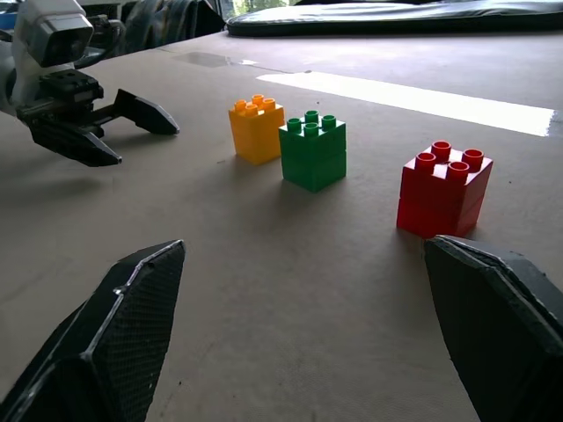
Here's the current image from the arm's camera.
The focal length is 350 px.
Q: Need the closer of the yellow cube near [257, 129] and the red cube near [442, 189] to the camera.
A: The red cube.
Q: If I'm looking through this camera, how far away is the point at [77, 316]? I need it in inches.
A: 2.5 inches.
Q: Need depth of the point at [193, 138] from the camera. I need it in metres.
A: 0.328 metres.
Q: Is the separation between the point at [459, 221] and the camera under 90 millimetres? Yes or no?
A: No.
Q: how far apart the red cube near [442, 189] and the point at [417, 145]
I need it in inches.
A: 4.5 inches.
